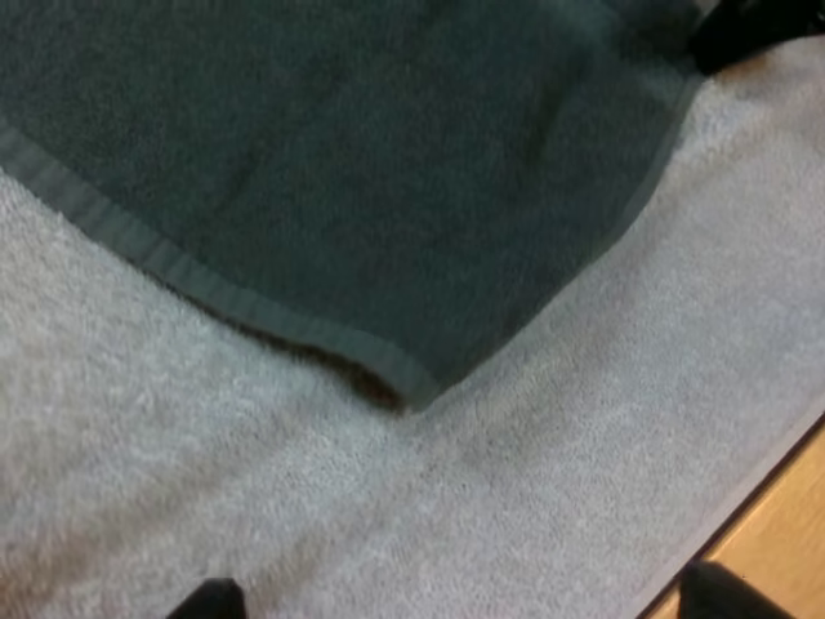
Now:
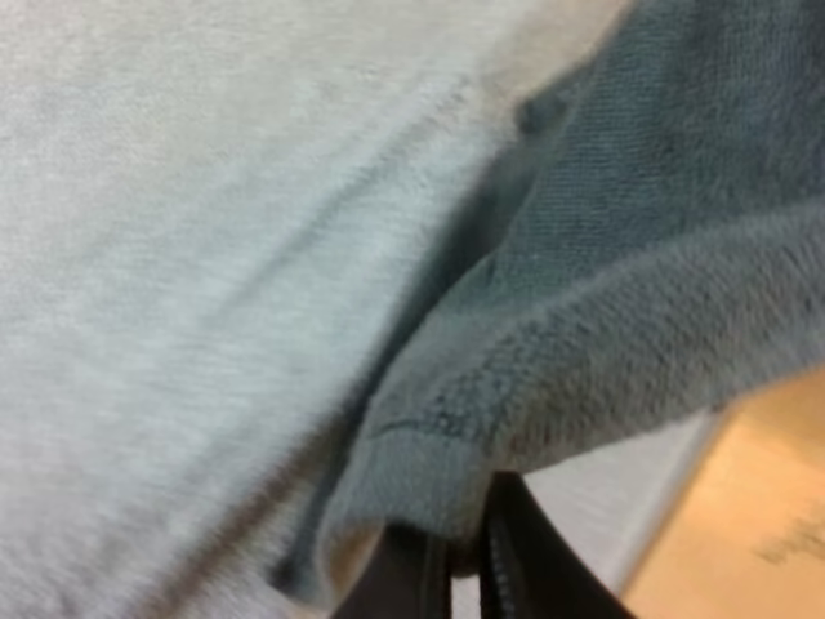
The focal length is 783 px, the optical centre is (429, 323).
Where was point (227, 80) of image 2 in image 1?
out of view
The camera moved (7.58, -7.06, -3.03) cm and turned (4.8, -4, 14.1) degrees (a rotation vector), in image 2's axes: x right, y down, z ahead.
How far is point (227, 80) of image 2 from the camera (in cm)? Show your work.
Match in image 1: out of view, so can't triangulate
Depth ≈ 38.6 cm
